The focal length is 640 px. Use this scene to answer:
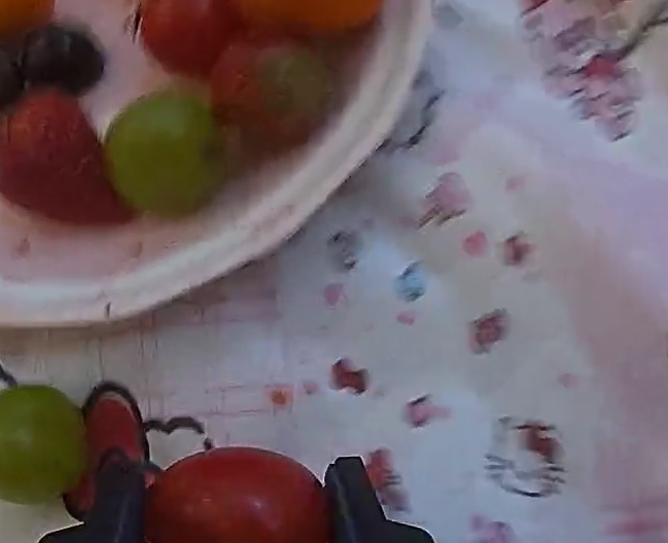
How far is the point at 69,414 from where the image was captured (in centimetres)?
14.3

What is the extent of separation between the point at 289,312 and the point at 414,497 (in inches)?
2.11

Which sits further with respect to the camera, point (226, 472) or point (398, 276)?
point (398, 276)

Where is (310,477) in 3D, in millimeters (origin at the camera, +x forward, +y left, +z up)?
(113, 4, -38)

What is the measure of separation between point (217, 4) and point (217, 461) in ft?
0.399

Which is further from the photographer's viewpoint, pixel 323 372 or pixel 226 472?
pixel 323 372

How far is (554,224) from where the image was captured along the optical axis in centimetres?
14.1

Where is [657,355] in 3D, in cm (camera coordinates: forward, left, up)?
(12.5, -7.1, -1.7)

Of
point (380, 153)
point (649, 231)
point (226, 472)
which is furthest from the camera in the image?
point (380, 153)

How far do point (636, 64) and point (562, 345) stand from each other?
87 millimetres

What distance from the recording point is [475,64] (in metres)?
0.171

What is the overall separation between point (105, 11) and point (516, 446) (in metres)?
0.188

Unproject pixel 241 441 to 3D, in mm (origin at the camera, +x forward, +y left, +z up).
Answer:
(147, 22, -41)

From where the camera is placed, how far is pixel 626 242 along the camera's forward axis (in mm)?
136

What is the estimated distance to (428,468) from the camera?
0.452ft

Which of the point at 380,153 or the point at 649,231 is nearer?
the point at 649,231

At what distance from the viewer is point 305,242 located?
0.522ft

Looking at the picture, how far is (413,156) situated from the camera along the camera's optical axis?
0.157m

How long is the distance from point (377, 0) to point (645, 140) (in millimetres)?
81

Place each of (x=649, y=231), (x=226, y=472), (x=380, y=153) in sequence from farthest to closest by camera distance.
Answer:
(x=380, y=153), (x=649, y=231), (x=226, y=472)

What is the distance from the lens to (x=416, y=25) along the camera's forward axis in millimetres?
154

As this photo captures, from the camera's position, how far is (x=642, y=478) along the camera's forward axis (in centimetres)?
12.1

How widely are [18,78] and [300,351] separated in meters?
0.128
